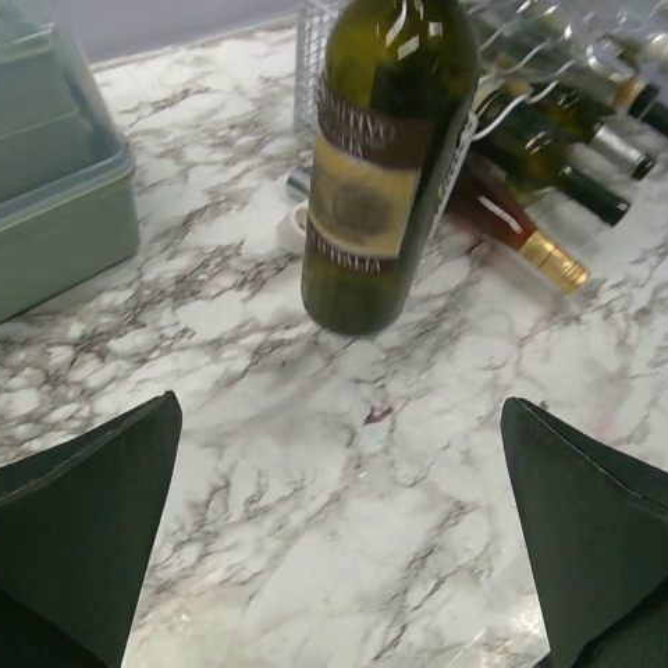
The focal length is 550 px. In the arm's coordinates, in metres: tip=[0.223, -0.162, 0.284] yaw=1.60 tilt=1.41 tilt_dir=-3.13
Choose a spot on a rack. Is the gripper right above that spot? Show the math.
Rack: at (528, 34)
Spot straight below the gripper: (309, 563)
Offset right in the picture ≈ 0.159 m
Offset up in the picture ≈ 0.399 m
Picture right, in the arm's axes = (cos(yaw), sin(yaw)) = (cos(1.60), sin(1.60)) = (-0.029, 1.000)
Picture up, in the arm's axes = (-sin(yaw), cos(yaw)) = (-1.000, -0.029)
Move = offset right × picture right + offset up × picture up = 0.159 × (-0.029, 1.000) + 0.399 × (-1.000, -0.029) = (-0.404, 0.147) m
Goal = tip + move = (0.223, -0.162) + (-0.404, 0.147) = (-0.181, -0.015) m
Length of the move = √((-0.404)² + 0.147²) = 0.430 m
Lined up (within 0.02 m)? 0.430 ≥ 0.02, so no
